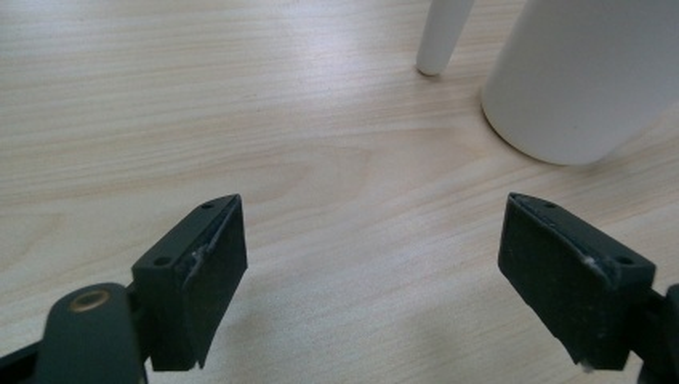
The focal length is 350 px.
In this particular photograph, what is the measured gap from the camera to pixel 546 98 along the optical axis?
0.143 m

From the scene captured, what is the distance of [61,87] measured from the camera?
0.162 metres

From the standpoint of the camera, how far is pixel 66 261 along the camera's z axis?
4.70 inches

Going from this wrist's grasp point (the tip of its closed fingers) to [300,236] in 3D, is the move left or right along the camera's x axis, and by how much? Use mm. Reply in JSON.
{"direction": "left", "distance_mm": 25}

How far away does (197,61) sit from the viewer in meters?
0.181

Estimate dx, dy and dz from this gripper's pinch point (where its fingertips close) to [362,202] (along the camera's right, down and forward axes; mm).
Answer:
(0, -2, 33)

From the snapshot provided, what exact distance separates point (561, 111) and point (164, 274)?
0.155 meters

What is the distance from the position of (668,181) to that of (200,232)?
21.6cm

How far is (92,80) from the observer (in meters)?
0.166

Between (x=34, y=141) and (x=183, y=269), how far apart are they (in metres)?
0.130

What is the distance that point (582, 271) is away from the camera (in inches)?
2.64

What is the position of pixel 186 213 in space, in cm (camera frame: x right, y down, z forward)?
(-5.8, 0.9, 13.4)

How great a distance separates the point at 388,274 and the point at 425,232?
25 mm

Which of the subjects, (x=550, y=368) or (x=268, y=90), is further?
(x=268, y=90)

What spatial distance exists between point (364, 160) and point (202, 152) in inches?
2.79

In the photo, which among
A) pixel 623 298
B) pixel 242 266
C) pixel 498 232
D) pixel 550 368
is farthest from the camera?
pixel 498 232

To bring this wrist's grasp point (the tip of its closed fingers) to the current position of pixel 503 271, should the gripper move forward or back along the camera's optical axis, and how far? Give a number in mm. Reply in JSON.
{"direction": "back", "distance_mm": 19}

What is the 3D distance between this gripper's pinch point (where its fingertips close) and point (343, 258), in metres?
0.028

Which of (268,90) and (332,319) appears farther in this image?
(268,90)

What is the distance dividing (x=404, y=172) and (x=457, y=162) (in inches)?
1.07

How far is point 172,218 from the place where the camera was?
0.132 metres

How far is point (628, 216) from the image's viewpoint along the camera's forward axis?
15.6cm

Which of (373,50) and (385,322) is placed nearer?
(385,322)

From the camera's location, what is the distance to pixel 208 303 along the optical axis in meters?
0.075

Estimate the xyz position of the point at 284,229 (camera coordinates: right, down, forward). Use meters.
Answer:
(-0.021, 0.015, 0.135)

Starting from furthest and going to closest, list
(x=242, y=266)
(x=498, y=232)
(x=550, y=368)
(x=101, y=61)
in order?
(x=101, y=61), (x=498, y=232), (x=550, y=368), (x=242, y=266)

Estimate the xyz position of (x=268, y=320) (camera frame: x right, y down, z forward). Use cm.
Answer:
(-2.3, 4.3, 11.6)
